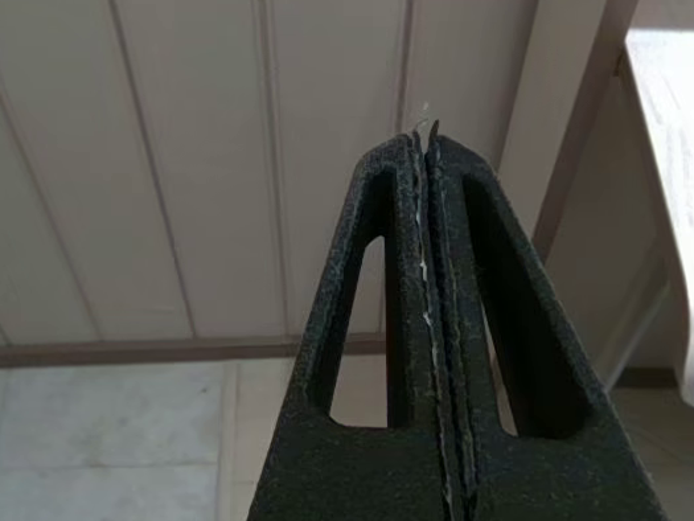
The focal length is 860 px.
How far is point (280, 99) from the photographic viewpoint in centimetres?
82.9

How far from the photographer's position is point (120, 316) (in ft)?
3.927

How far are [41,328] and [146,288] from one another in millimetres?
197

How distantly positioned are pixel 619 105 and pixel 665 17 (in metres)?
0.104

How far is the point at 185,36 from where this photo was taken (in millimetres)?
757

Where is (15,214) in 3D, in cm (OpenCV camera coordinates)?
(-38.4, -5.4, 99.2)

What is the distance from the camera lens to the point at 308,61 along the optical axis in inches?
30.98

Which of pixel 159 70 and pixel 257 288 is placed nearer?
pixel 159 70

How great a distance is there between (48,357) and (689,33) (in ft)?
3.306

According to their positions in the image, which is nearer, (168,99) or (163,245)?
(168,99)

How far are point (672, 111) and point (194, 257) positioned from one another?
0.718 metres

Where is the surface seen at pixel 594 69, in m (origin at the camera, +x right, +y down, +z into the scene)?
(0.154, -0.120, 0.530)

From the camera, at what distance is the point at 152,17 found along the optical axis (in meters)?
0.739

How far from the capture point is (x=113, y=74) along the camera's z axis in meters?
0.799

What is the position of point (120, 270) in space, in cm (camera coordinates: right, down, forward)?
(-28.8, 1.1, 109.7)

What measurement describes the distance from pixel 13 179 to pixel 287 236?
314 mm

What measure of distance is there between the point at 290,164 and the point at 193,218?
0.508ft

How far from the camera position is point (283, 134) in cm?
87.1

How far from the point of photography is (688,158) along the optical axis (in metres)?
0.437

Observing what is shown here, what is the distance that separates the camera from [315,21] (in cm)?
74.6
